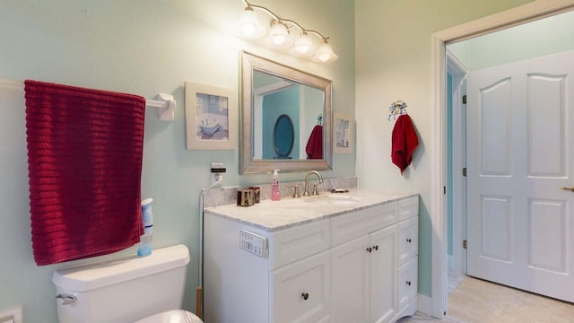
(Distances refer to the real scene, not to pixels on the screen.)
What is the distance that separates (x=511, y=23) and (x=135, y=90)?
7.40ft

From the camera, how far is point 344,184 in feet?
7.73

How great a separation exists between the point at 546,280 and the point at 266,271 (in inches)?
101

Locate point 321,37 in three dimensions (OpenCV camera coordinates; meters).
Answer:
(0.26, -0.95, 2.02)

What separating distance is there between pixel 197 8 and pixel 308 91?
95 centimetres

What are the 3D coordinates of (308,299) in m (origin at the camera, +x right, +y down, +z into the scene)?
(0.10, 0.64, 1.22)

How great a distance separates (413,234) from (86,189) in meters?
2.03

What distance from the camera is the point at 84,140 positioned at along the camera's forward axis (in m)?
1.06

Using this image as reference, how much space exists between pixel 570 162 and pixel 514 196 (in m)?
0.46

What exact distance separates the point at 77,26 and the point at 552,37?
3.41 meters

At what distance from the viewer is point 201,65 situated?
1.48 metres

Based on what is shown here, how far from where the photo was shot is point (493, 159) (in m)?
2.47

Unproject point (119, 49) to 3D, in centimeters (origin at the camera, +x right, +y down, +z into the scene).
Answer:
(-77, -52, 122)

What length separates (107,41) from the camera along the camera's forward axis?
1.19 metres

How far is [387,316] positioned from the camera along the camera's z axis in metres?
1.72

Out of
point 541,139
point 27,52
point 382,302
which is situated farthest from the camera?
point 541,139

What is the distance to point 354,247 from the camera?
1470mm

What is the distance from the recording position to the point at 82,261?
1.12m

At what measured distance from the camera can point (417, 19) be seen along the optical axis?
208 centimetres

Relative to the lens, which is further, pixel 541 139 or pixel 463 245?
pixel 463 245

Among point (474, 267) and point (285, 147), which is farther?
point (474, 267)

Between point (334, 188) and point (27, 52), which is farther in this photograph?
point (334, 188)

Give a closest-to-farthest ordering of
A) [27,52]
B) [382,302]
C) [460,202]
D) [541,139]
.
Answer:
[27,52]
[382,302]
[541,139]
[460,202]
